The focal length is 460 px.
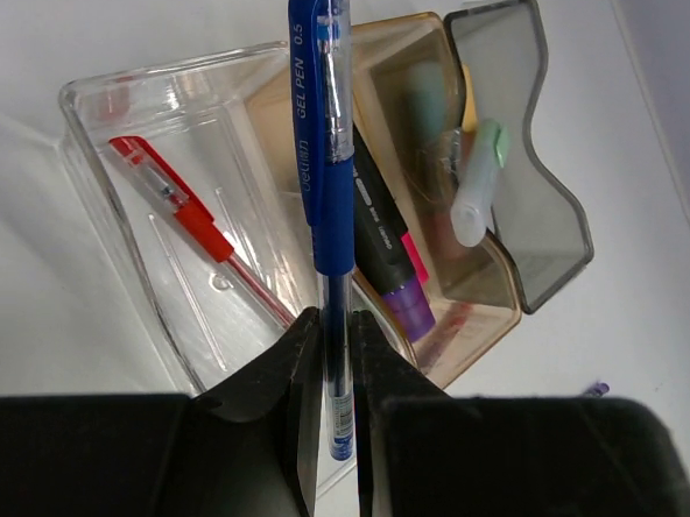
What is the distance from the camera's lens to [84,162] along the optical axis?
18.4 cm

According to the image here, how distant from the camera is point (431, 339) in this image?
0.25 meters

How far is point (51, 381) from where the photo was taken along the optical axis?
177mm

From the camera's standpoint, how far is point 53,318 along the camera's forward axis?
17.8 centimetres

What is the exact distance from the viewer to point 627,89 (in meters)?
0.44

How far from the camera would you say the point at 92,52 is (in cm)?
18.6

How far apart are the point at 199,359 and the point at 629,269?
428mm

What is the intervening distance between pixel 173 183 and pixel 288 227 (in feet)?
0.20

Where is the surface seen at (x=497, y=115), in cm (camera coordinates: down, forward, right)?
(-9.0, 28.6, 9.6)

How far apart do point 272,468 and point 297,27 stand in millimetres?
71

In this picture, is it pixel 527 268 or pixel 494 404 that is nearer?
pixel 494 404

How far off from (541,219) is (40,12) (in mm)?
280

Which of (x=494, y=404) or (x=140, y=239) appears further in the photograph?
(x=140, y=239)

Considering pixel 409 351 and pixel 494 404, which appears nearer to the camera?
pixel 494 404

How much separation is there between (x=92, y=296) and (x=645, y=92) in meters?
0.55

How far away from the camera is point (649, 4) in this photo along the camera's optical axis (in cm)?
44.7

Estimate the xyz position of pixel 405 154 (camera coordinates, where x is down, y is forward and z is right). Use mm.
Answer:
(-61, 267, 35)

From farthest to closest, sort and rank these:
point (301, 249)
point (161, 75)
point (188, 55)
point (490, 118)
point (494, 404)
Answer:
point (490, 118) > point (301, 249) > point (188, 55) > point (161, 75) > point (494, 404)

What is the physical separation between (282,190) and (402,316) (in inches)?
3.51

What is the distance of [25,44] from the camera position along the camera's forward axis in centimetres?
17.4

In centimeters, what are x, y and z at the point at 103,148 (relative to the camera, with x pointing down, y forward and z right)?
(-4.4, 18.6, -9.7)

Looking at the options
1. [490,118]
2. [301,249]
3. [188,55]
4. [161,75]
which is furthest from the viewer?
[490,118]

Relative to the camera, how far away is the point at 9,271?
0.559ft
